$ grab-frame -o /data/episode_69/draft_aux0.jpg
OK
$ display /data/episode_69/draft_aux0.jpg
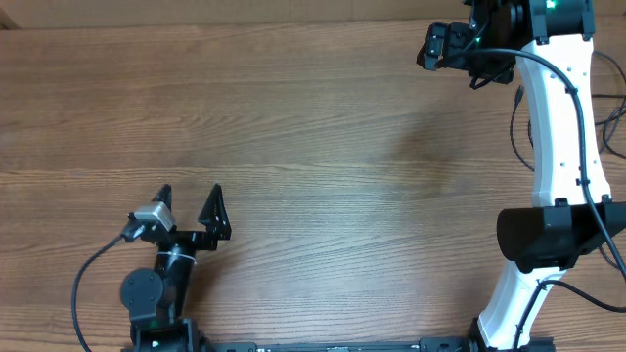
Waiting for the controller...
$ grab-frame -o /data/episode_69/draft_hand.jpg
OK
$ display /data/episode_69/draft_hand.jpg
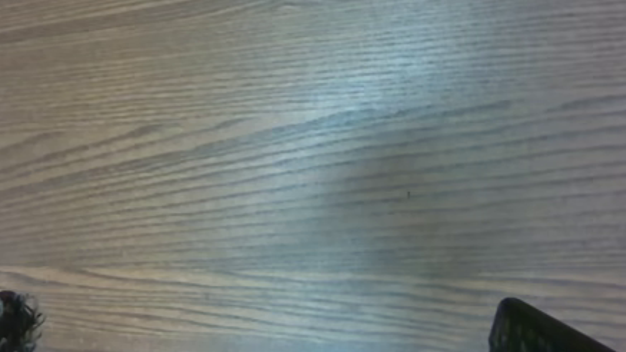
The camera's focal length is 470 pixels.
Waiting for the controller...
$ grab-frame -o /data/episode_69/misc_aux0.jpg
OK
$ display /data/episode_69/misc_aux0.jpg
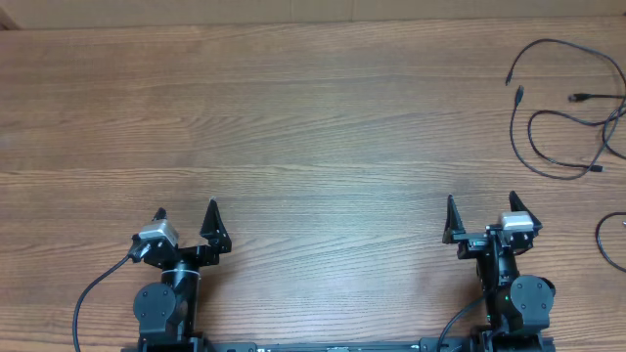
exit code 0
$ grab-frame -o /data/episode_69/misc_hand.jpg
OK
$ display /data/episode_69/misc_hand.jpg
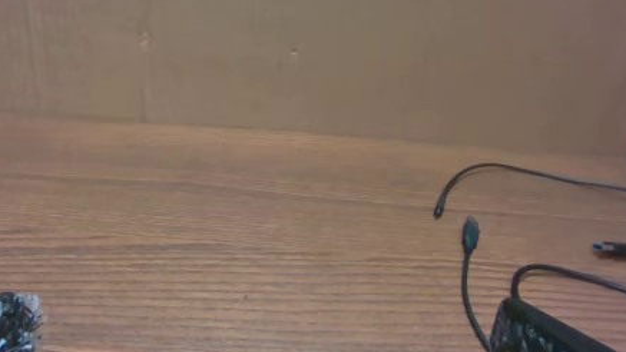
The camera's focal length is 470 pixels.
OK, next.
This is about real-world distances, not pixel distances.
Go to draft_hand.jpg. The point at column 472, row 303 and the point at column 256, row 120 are 20.2 centimetres apart.
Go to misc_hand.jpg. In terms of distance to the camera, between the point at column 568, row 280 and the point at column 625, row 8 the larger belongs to the point at column 625, row 8.
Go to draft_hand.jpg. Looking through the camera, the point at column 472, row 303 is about 34.3 centimetres away.
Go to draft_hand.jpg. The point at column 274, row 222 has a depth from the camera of 35.9 centimetres.
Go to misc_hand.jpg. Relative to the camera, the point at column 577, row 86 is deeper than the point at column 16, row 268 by 27.8 centimetres.
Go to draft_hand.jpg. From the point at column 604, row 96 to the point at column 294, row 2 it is 21.7 centimetres.
